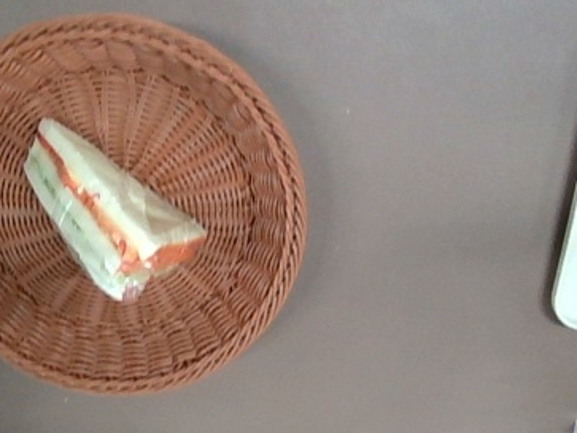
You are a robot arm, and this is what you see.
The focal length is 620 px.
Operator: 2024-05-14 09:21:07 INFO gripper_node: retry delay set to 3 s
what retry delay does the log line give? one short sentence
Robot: the retry delay is set to 3 s.
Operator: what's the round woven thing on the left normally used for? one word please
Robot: holding
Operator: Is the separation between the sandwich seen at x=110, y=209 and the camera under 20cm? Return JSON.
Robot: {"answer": false}
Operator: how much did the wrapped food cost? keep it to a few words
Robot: can't tell from the photo
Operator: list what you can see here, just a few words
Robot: wicker basket, wrapped sandwich, grey surface, white edge of something
